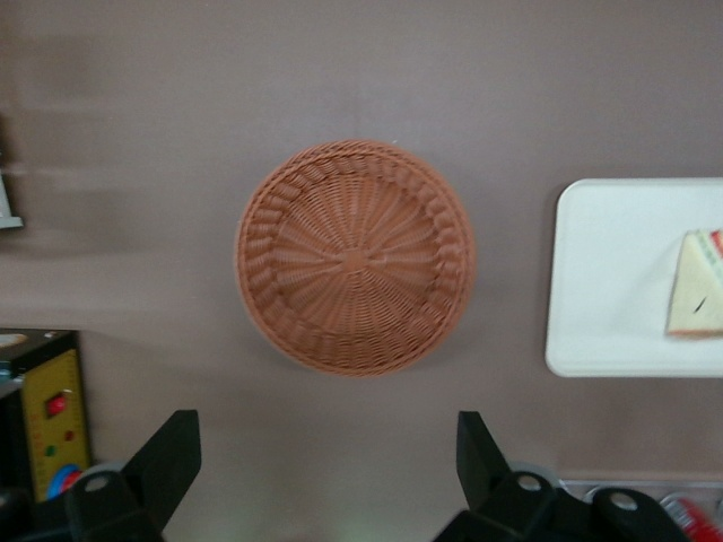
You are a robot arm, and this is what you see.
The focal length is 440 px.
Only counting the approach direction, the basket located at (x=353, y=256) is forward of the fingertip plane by forty-two centimetres.
